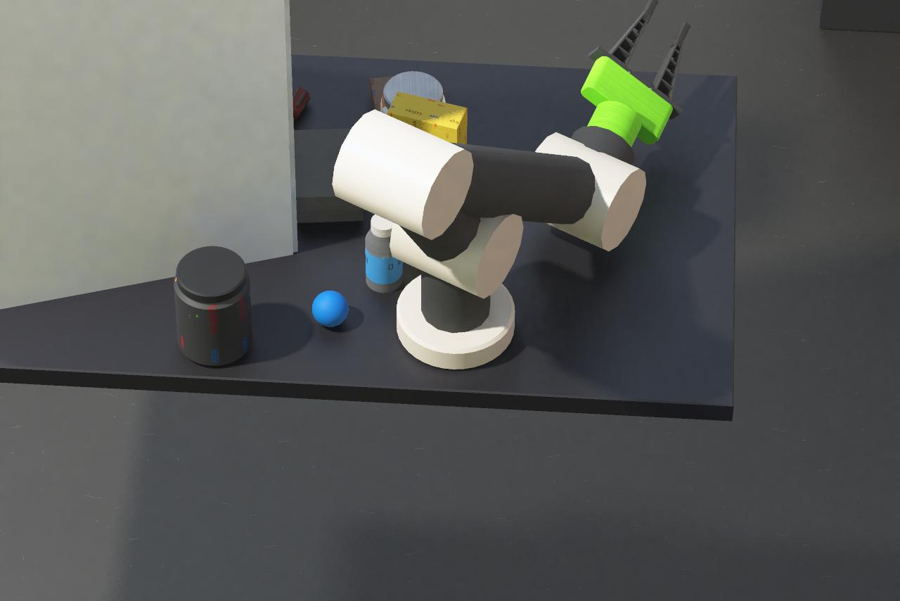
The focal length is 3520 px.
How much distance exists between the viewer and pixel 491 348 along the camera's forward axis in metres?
4.11

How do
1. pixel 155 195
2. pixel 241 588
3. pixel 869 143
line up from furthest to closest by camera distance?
1. pixel 869 143
2. pixel 241 588
3. pixel 155 195

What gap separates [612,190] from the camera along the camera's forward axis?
4.14 meters

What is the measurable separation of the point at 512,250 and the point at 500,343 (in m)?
0.12

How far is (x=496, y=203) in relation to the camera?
3956mm

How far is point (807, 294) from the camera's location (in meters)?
5.38

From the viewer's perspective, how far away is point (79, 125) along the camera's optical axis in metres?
4.00

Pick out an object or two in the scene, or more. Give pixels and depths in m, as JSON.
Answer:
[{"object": "jar", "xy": [213, 306], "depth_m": 4.038}, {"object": "box", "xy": [318, 177], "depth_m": 4.266}]

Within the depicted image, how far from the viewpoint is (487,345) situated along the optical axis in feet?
13.45

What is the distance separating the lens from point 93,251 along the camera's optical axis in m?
4.15

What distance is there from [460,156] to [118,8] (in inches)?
16.53

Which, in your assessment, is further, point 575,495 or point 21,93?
point 575,495

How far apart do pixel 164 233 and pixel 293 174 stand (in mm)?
168

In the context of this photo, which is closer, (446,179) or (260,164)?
(446,179)

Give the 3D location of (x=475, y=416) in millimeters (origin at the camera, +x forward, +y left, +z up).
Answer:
(5208, -38, -172)

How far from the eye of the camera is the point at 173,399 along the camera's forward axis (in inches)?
205.78

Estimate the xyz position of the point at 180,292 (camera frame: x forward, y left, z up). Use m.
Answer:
(4.052, 0.310, 0.009)

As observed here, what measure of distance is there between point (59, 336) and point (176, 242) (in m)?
0.18
